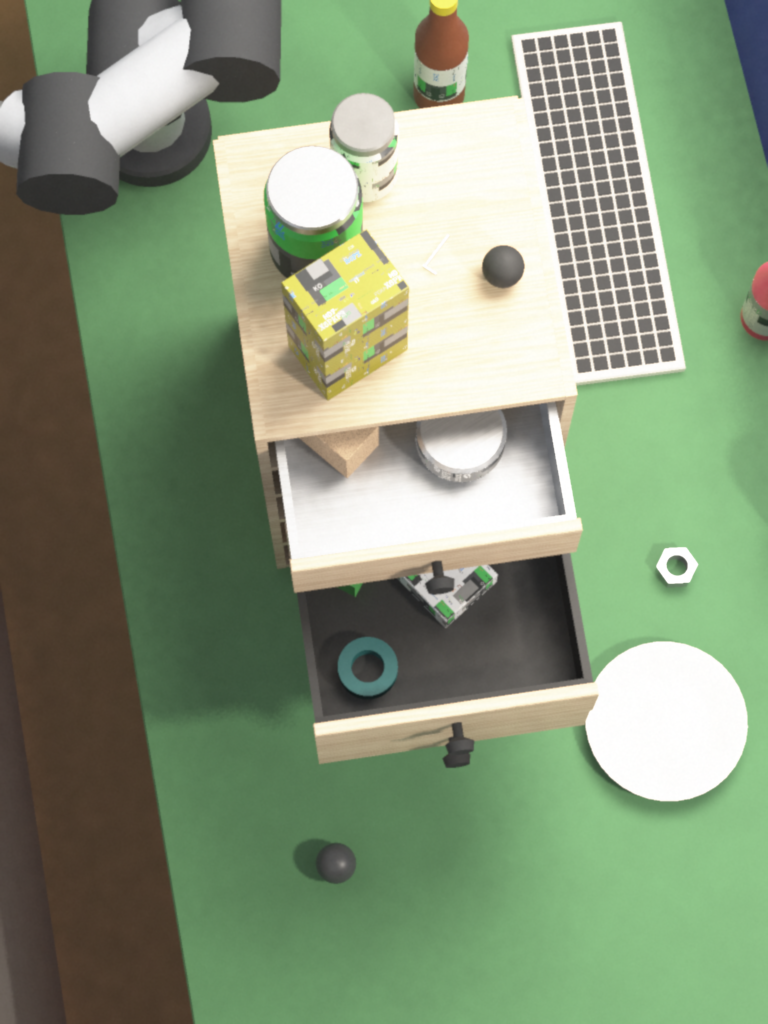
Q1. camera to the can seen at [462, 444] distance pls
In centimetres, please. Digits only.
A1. 218

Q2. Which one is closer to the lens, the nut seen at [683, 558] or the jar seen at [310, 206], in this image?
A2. jar

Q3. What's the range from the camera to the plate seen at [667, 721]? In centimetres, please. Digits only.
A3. 252

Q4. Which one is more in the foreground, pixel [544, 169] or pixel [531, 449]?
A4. pixel [531, 449]

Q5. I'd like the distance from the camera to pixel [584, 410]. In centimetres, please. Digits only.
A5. 262

